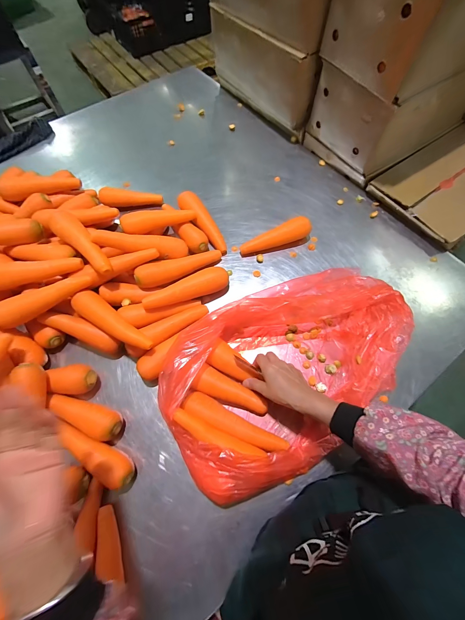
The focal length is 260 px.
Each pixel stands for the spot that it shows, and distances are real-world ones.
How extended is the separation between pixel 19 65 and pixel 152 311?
8.228 ft

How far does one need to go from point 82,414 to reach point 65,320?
0.184 metres

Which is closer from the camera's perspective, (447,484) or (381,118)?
(447,484)

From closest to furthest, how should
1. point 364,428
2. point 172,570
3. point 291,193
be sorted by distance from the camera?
point 364,428, point 172,570, point 291,193

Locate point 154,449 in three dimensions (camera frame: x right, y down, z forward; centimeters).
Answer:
(-14.3, 25.6, 47.1)

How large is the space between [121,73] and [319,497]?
2.810 metres

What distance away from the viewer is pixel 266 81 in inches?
29.61

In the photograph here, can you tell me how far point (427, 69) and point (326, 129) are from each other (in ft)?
0.810

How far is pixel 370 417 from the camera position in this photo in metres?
0.345

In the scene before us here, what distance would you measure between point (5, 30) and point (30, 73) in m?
0.562

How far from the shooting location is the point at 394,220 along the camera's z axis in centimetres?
67.5

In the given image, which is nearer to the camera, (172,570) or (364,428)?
(364,428)

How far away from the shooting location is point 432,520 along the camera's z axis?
0.765 ft

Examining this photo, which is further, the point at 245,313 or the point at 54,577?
the point at 245,313

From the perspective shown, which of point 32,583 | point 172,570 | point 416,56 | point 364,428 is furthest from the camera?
point 416,56

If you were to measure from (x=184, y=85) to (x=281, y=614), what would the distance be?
125.0 centimetres

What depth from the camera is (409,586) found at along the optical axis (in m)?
0.182

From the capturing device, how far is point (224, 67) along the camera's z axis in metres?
0.844

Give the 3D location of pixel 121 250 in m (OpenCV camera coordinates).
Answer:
(-0.239, -0.128, 0.557)

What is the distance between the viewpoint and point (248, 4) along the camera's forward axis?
26.52 inches

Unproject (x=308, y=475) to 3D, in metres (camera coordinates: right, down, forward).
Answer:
(0.133, 0.292, 0.454)

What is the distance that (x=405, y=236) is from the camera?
2.160ft

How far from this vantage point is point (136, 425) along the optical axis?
49.6 cm
